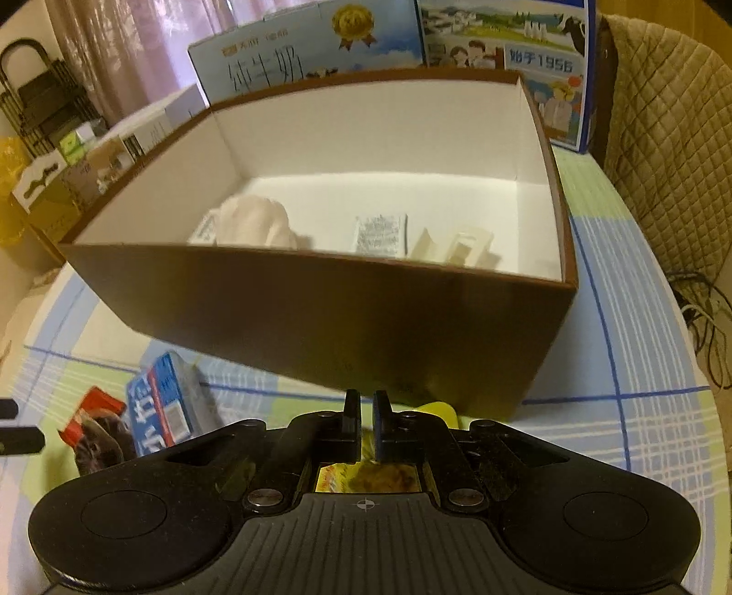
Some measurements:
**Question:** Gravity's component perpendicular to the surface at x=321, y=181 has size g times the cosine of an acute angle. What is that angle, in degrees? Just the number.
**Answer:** 3

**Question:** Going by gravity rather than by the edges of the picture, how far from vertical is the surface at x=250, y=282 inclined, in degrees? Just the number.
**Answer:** 1

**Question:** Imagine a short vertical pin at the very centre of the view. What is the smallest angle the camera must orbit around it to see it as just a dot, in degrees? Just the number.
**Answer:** 41

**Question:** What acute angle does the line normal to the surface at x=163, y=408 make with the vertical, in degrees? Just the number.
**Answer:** 1

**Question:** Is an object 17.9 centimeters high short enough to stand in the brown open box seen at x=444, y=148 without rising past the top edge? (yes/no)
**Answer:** No.

